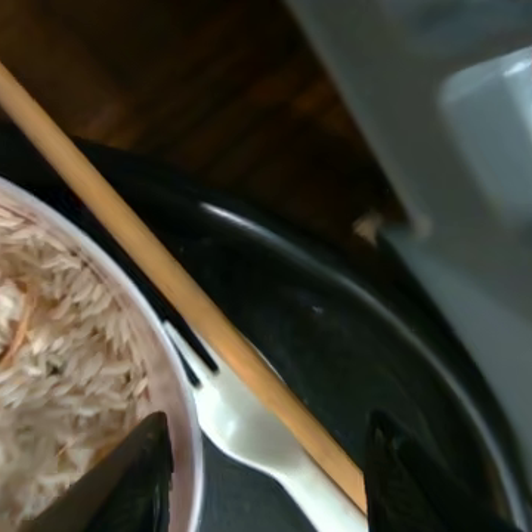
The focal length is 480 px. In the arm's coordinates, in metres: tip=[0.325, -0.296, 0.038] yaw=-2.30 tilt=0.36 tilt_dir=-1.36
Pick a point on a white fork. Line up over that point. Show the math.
White fork: at (250, 442)
Where the gripper would land: (243, 382)
Gap right in the image ~ 0.005 m
Gap up in the image ~ -0.025 m
Image right, in the arm's axes = (cos(yaw), sin(yaw)) = (cos(-2.30), sin(-2.30)) = (-0.666, -0.746)
Image up, in the arm's axes = (-sin(yaw), cos(yaw)) = (0.746, -0.666)
Move = gap right * image right + gap up * image up = 0.005 * (-0.666, -0.746) + (-0.025) * (0.746, -0.666) = (-0.022, 0.013) m
New position = tip + move = (0.325, -0.296) + (-0.022, 0.013) = (0.303, -0.283) m
Distance to move = sqrt((-0.022)**2 + 0.013**2) = 0.026 m
Lined up before the move (within 0.02 m)? 0.026 >= 0.02, so no
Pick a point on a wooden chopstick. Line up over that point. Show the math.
Wooden chopstick: at (152, 254)
Where the gripper would land: (243, 382)
Gap right in the image ~ -0.021 m
Gap up in the image ~ 0.034 m
Image right, in the arm's axes = (cos(yaw), sin(yaw)) = (cos(-2.30), sin(-2.30)) = (-0.666, -0.746)
Image up, in the arm's axes = (-sin(yaw), cos(yaw)) = (0.746, -0.666)
Move = gap right * image right + gap up * image up = -0.021 * (-0.666, -0.746) + 0.034 * (0.746, -0.666) = (0.039, -0.007) m
New position = tip + move = (0.325, -0.296) + (0.039, -0.007) = (0.364, -0.303) m
Distance to move = sqrt(0.039**2 + (-0.007)**2) = 0.040 m
Lined up before the move (within 0.02 m)? 0.040 >= 0.02, so no
